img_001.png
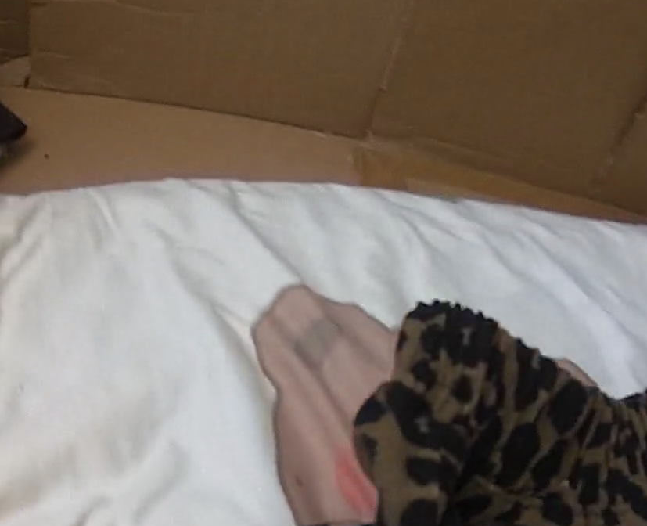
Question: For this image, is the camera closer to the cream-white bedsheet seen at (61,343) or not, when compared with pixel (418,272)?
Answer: yep

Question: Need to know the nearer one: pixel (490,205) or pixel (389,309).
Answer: pixel (389,309)

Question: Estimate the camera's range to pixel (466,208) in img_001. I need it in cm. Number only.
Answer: 39.6

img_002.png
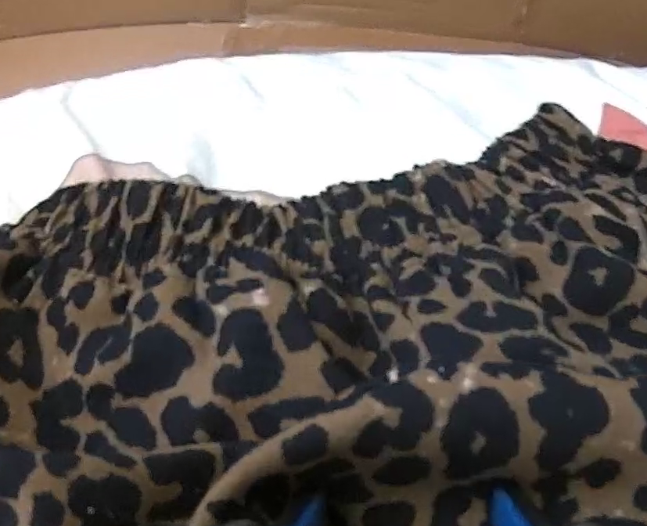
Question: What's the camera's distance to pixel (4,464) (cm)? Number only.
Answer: 13.2

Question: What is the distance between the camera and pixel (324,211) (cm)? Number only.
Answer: 24.0

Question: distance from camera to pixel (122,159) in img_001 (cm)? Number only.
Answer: 39.2

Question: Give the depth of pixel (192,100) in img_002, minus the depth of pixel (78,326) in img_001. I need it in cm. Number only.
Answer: 7.0

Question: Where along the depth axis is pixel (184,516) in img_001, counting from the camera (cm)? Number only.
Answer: 21.0

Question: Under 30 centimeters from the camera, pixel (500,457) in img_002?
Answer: yep

